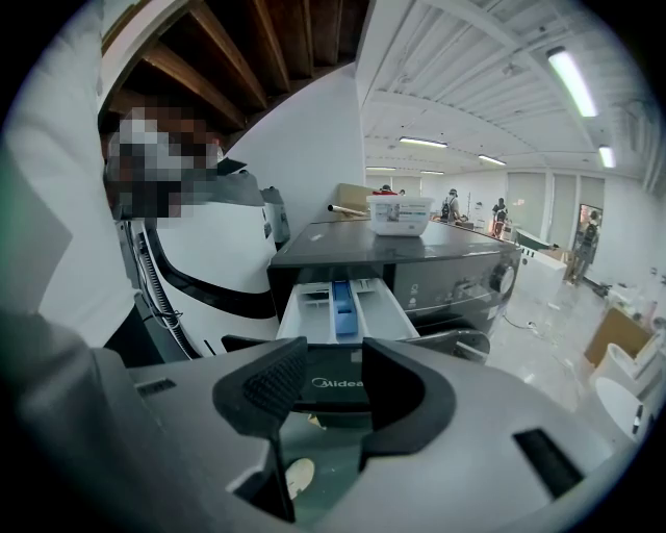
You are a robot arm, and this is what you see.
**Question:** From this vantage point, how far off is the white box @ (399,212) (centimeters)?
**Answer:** Approximately 35.3 centimeters

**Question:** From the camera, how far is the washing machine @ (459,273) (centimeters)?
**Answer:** Approximately 24.1 centimeters

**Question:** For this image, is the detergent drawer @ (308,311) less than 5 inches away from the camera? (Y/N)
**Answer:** N

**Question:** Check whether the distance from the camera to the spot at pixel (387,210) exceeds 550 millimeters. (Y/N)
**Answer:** N

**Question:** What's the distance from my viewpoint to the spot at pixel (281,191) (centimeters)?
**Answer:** Approximately 142.7 centimeters

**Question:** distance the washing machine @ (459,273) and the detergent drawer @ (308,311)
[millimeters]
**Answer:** Approximately 273 millimeters

